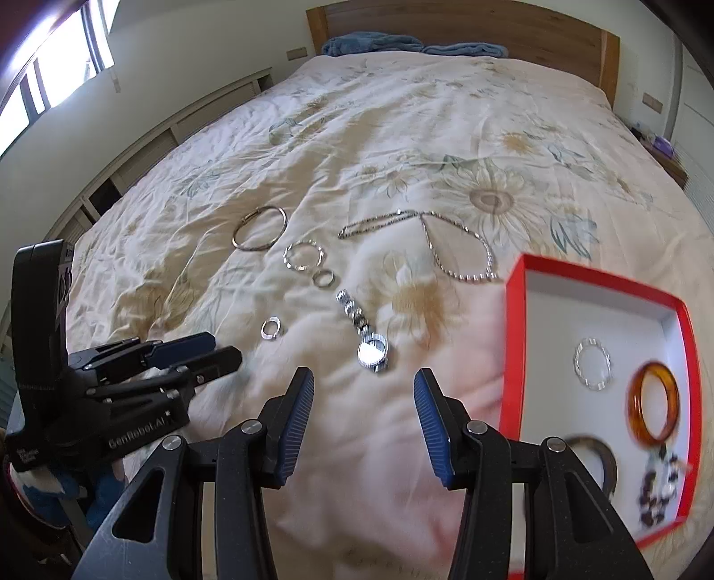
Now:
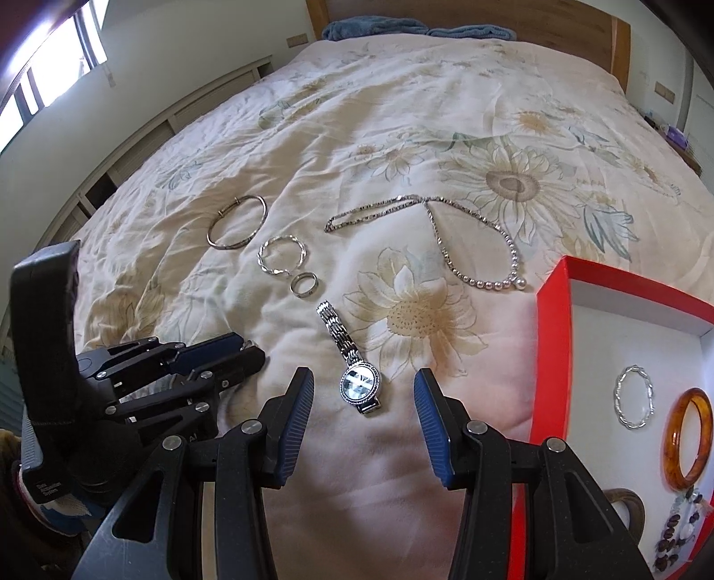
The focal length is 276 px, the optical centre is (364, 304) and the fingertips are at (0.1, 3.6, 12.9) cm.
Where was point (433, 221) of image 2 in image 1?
[426, 231]
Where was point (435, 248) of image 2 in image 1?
[427, 251]
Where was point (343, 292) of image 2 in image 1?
[356, 284]
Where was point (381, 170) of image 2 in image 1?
[383, 188]
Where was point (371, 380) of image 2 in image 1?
[382, 347]
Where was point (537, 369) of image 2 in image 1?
[506, 340]
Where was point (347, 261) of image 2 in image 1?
[358, 261]
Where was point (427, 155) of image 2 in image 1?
[421, 176]
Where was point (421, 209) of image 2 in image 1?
[416, 221]
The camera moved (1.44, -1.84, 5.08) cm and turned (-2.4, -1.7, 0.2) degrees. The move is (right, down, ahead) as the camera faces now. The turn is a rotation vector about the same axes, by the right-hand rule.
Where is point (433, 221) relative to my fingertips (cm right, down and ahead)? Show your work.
Match in image 1: (426, 231)
Lens distortion: small
Without the rotation = (426, 231) rotated by (2.4, 1.7, -0.2) degrees = (435, 218)
Shift in y = 218 - 221 = -3 px, too small to triangulate
Depth by eye ≈ 18.4 cm
Right of the camera ≈ 4.9 cm
Down from the camera ≈ -5.8 cm
From the fingertips = (right, down, depth) - fingertips = (4.9, -5.8, 18.4) - (0.1, 3.6, 12.9) = (4.8, -9.4, 5.5) cm
Would the fingertips close on that exact spot? no
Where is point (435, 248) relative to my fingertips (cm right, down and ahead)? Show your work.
Match in image 1: (427, 251)
Lens distortion: small
Without the rotation = (427, 251) rotated by (2.4, 1.7, -0.2) degrees = (436, 238)
Shift in y = 238 - 248 = -10 px
Pixels from centre = 238 - 304 = -66 px
Depth = (focal length · move down - pixels from centre · move ahead) / shift = (276 · (-1.84) - (-66) · 5.08) / (-10) = (-507.84 - (-335.28)) / (-10) = -172.56 / (-10) = 17.3 cm
Right of the camera ≈ 4.6 cm
Down from the camera ≈ -3.6 cm
From the fingertips = (right, down, depth) - fingertips = (4.6, -3.6, 17.3) - (0.1, 3.6, 12.9) = (4.5, -7.2, 4.4) cm
Would the fingertips close on that exact spot? no
